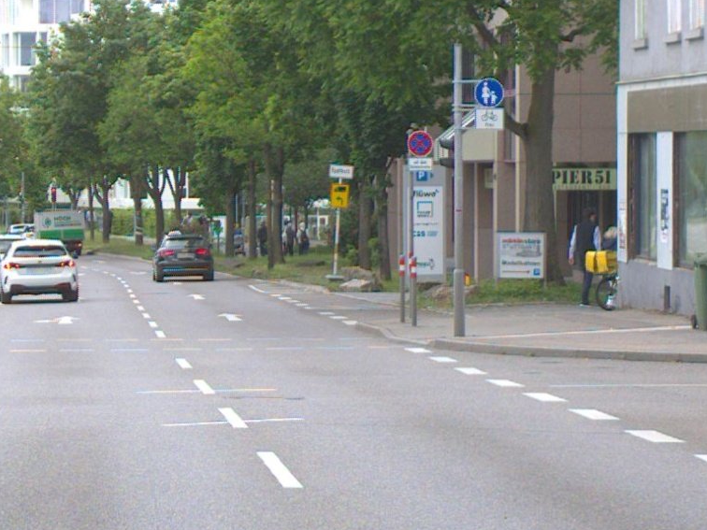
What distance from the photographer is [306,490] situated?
19140 mm

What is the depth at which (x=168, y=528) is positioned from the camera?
1667cm

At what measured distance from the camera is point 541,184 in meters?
78.7

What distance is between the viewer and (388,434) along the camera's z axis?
81.4 ft

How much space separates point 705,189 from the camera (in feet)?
166

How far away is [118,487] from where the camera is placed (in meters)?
18.9

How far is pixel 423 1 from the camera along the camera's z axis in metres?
58.8
